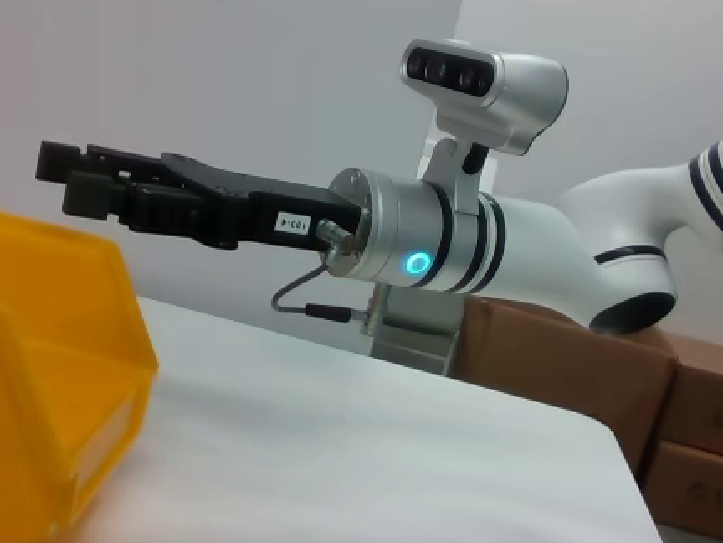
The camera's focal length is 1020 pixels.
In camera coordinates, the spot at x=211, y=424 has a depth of 63.3 centimeters.
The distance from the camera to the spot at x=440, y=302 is 275.0 centimeters.
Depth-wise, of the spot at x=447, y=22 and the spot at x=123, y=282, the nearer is the spot at x=123, y=282.
